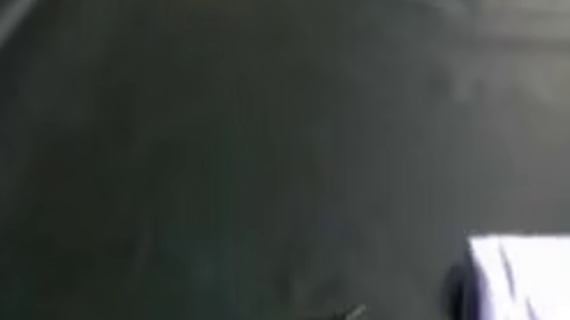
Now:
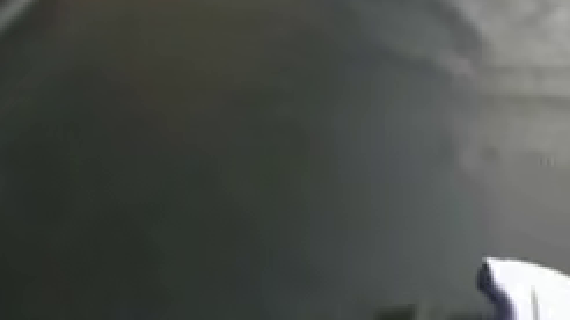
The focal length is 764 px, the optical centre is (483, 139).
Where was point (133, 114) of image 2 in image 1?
[181, 51]
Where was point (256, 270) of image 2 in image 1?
[291, 180]
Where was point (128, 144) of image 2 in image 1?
[180, 77]
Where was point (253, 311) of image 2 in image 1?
[292, 212]
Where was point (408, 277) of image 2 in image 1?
[412, 187]
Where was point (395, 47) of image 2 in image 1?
out of view
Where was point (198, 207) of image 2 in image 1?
[242, 130]
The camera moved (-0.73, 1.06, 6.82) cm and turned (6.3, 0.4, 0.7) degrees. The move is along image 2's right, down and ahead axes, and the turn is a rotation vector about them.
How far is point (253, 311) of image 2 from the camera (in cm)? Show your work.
Match in image 1: (292, 212)
Lens distortion: small
Without the rotation = (292, 212) rotated by (-6.3, -0.4, -0.7) degrees = (284, 301)
Disparity in x = 284 − 253 = 31 px
Pixels from centre = 284 − 483 = -199 px
Depth = (focal length × move right − pixels from centre × move ahead) / disparity = (764 × (-0.73) − (-199) × 6.82) / 31 = (-557.72 − (-1357.18)) / 31 = 799.46 / 31 = 25.8 cm
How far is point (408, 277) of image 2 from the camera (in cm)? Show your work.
Match in image 1: (412, 187)
Lens distortion: small
Without the rotation = (412, 187) rotated by (-6.3, -0.4, -0.7) degrees = (407, 273)
Disparity in y = 273 − 277 = -4 px, too small to triangulate
Depth by eye ≈ 26.8 cm
